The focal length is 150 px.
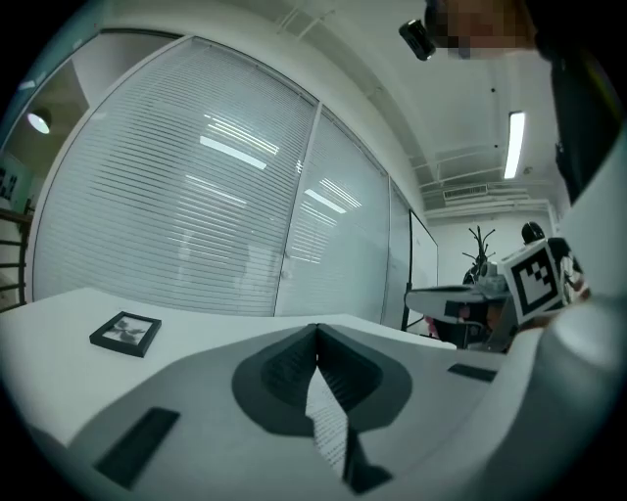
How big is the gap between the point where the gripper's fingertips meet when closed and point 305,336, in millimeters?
24

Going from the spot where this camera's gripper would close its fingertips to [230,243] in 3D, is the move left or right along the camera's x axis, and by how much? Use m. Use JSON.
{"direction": "left", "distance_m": 0.320}

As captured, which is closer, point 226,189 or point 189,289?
point 189,289

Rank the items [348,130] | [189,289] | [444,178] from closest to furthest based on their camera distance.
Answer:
[189,289]
[348,130]
[444,178]

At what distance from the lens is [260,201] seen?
1.944 ft

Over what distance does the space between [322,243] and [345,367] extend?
0.748 metres

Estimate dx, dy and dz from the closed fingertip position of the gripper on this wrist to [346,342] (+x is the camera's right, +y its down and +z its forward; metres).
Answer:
(0.011, 0.000, -0.033)

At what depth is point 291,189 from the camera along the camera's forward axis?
27.28 inches

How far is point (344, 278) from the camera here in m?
0.915

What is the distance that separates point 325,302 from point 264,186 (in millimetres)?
677

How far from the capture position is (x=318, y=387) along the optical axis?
0.649 ft

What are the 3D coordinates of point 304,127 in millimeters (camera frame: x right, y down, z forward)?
(-58, -763, 760)

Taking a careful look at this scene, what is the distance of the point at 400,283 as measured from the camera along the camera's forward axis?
4.967 feet

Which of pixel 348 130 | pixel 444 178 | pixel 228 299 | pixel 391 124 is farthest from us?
pixel 444 178

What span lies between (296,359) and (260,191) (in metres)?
0.646

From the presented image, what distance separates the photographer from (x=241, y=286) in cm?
53.0

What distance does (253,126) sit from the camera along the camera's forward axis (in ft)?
1.838

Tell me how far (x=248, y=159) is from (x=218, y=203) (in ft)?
0.800

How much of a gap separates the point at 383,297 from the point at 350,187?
101.4cm

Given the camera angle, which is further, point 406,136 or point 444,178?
point 444,178

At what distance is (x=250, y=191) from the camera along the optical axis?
1.855 ft

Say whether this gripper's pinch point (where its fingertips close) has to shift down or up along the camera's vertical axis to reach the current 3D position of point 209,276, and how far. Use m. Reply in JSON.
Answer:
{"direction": "down", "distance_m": 0.039}

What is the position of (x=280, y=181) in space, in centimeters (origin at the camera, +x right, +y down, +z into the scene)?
(-15.6, -32.9, 65.6)

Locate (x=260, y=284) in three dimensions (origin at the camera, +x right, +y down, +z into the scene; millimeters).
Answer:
(-220, 139, 579)

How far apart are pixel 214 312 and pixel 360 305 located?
3.018 ft

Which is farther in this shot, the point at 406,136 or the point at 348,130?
the point at 406,136

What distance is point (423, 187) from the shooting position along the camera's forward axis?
247.7 cm
